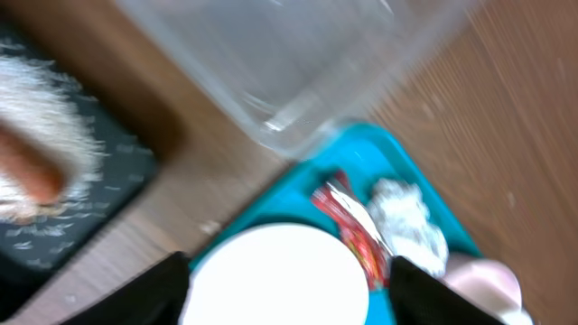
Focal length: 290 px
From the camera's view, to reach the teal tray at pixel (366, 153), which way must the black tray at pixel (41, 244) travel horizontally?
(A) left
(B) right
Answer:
B
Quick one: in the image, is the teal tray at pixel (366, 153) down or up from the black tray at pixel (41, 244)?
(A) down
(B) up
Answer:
B
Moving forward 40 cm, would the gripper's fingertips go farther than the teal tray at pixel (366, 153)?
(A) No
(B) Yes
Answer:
B
